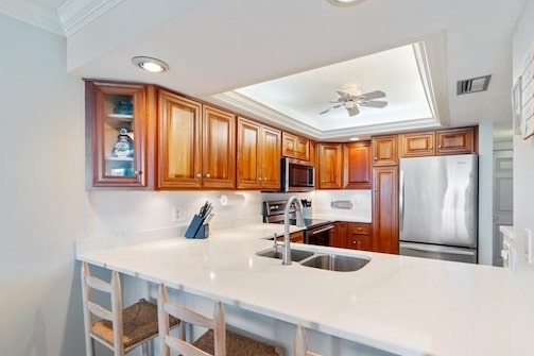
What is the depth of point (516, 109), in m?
1.09
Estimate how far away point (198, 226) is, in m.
2.49
